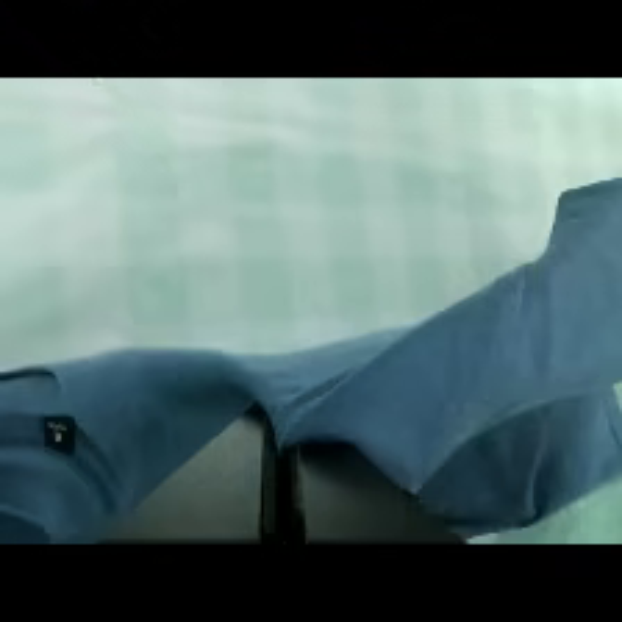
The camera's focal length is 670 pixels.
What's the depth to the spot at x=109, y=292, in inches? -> 15.6 in
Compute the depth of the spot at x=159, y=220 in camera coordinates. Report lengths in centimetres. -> 42.1 cm
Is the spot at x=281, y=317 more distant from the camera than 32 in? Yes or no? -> no
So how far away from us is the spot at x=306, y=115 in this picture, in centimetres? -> 49.6 cm
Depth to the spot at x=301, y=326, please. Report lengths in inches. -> 18.5 in
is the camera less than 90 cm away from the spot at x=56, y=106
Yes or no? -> yes
